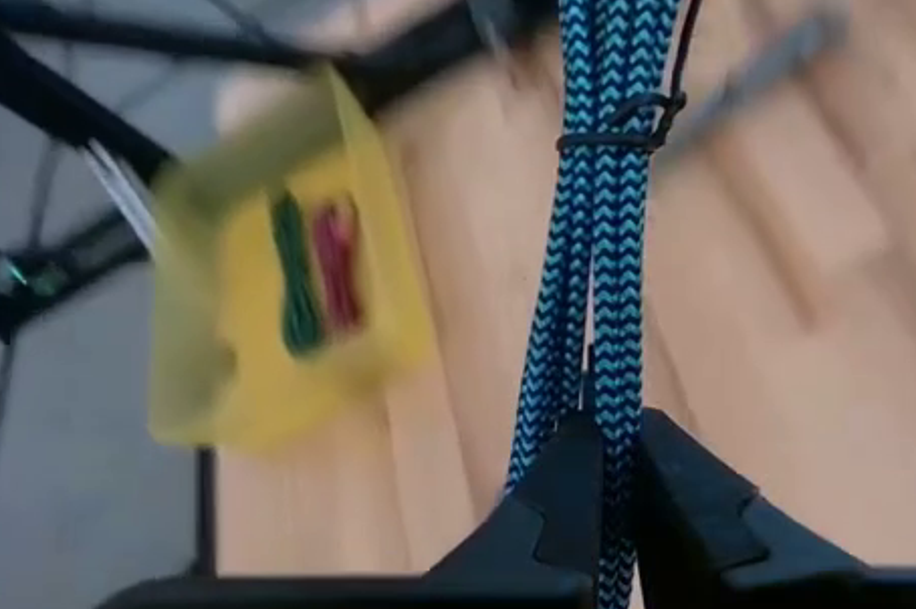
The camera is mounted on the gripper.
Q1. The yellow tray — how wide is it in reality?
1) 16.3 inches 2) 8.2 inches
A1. 2)

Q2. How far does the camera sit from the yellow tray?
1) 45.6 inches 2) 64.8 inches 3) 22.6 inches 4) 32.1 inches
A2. 3)

